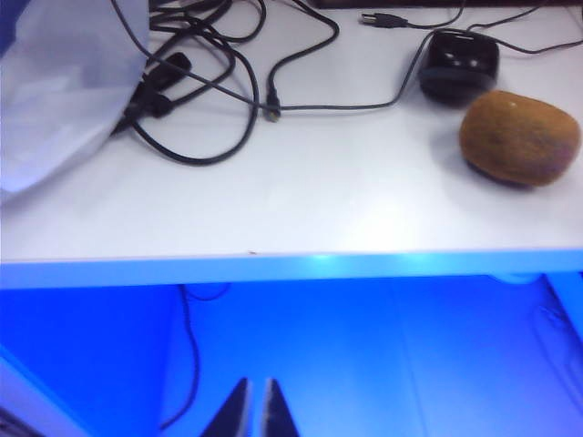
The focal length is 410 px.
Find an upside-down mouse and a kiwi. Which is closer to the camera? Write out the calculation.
Upside-down mouse: pixel (459, 65), depth: about 28.5 cm
Kiwi: pixel (519, 137), depth: about 24.6 cm
Compare the depths: 24.6 < 28.5
Closer to the camera: kiwi
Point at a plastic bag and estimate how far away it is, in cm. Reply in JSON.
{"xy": [63, 90], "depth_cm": 26.2}
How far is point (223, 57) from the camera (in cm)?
33.9
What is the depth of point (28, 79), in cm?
26.7
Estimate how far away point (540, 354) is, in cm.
102.2
